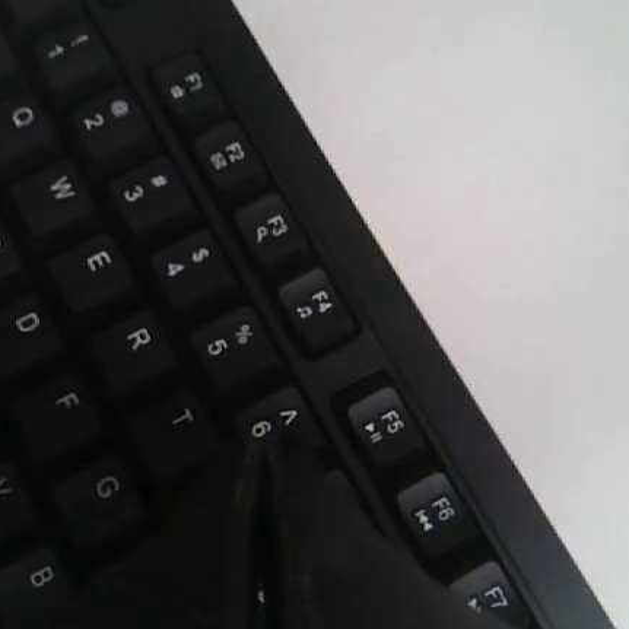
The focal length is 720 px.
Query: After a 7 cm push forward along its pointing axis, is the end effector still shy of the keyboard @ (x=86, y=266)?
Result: no
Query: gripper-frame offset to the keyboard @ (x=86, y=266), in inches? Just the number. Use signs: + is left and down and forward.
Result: (1.4, -1.2, 1.8)
